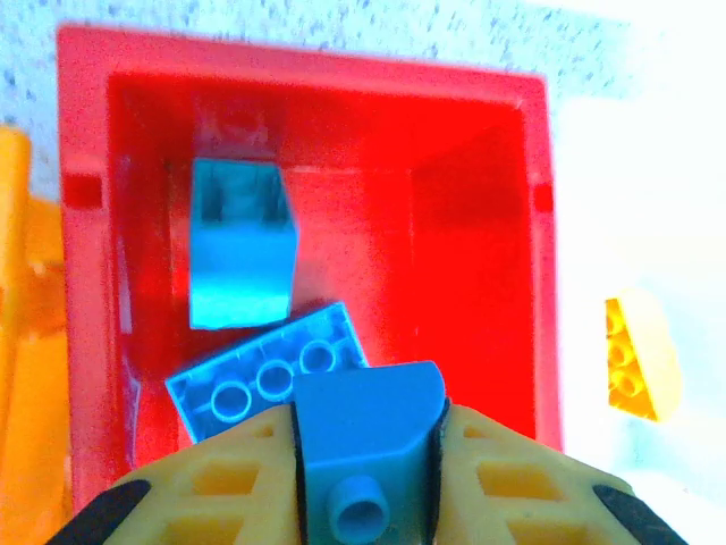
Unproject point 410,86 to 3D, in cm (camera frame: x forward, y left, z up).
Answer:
(11.1, -1.2, 4.7)

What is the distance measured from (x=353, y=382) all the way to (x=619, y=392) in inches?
6.98

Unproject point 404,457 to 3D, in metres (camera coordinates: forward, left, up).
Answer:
(0.071, -0.007, -0.030)

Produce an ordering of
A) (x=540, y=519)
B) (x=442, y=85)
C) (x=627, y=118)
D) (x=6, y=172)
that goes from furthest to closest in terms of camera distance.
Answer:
1. (x=627, y=118)
2. (x=442, y=85)
3. (x=6, y=172)
4. (x=540, y=519)

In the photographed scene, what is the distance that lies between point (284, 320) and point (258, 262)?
33 millimetres

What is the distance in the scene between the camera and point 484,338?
5.65 inches

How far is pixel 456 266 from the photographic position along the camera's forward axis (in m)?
0.159

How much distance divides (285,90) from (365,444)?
0.081 meters

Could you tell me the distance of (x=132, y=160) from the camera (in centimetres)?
10.9

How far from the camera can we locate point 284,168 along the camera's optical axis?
17.4cm

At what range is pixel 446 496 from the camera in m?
0.063

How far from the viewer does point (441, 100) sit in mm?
116

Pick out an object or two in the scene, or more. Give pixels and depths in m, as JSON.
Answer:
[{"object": "red container", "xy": [482, 227], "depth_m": 0.143}, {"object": "blue lego", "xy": [369, 420], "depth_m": 0.077}]

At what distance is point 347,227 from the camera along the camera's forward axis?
18.3 centimetres

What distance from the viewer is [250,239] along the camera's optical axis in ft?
0.453

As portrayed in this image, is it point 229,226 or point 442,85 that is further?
point 229,226

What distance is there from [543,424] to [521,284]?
0.128ft

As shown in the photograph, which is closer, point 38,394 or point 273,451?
point 273,451
